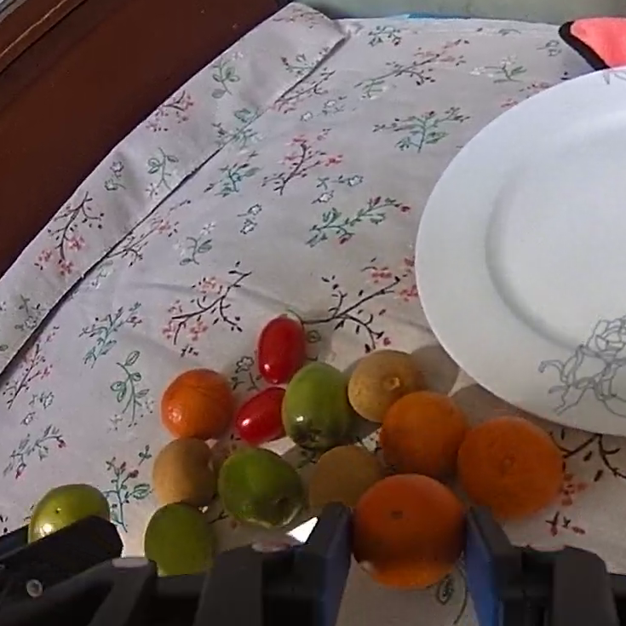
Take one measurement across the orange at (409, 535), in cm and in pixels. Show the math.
Real size: about 2.5 cm
Edges: (409, 474), (409, 589)
Apparent size = 589 - 474 = 115 px
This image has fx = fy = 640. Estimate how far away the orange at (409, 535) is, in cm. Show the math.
Distance = focal length * real size / apparent size = 640 * 2.5 / 115 = 13.9 cm
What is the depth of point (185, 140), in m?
0.418
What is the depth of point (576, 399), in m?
0.210
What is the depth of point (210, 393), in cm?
25.7
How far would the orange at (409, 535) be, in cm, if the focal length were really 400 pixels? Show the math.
Distance = focal length * real size / apparent size = 400 * 2.5 / 115 = 8.7 cm
